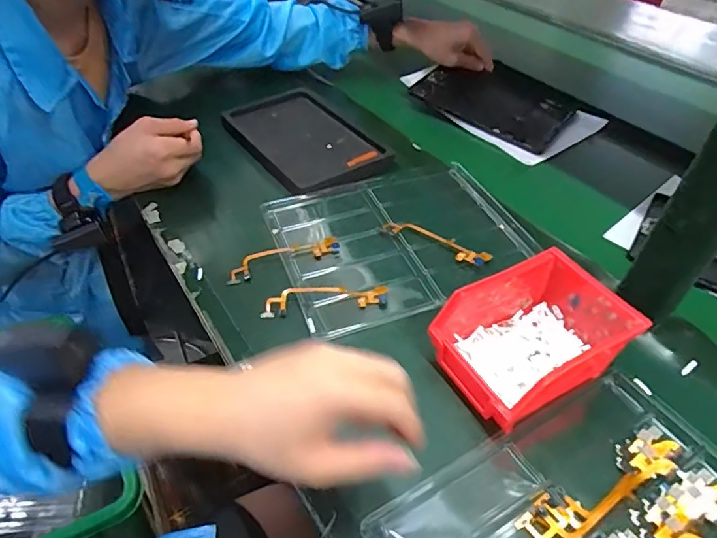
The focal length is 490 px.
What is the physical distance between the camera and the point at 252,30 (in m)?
0.844

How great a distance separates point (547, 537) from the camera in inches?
13.59

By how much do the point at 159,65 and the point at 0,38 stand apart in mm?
323

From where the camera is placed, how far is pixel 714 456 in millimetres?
392

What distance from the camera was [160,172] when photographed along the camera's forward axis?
611 mm

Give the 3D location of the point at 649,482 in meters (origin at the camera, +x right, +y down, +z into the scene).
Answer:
(0.218, 0.160, 0.374)

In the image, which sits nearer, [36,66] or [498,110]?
[36,66]

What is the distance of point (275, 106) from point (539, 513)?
2.270ft

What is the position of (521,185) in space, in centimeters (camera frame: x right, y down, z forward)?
(23.8, -12.2, 72.9)

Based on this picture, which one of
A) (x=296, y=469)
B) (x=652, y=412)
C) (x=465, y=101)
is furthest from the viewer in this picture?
(x=465, y=101)

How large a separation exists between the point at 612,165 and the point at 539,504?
0.784m

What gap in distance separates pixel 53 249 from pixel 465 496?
591 mm

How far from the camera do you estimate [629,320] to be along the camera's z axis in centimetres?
40.6

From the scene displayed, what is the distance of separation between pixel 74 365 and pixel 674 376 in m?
0.489

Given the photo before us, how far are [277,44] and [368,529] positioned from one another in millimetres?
808

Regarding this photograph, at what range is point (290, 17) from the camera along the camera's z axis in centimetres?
85.6

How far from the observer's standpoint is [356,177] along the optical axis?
2.116ft

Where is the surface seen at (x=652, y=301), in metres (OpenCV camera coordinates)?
(0.269, 0.029, 0.459)

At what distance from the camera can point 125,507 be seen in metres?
0.496

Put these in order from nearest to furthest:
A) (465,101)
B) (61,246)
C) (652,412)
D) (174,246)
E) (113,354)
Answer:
(113,354) < (652,412) < (174,246) < (61,246) < (465,101)

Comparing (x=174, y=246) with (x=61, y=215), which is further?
(x=61, y=215)

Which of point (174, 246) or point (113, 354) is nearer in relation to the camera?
point (113, 354)

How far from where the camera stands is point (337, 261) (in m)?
0.544
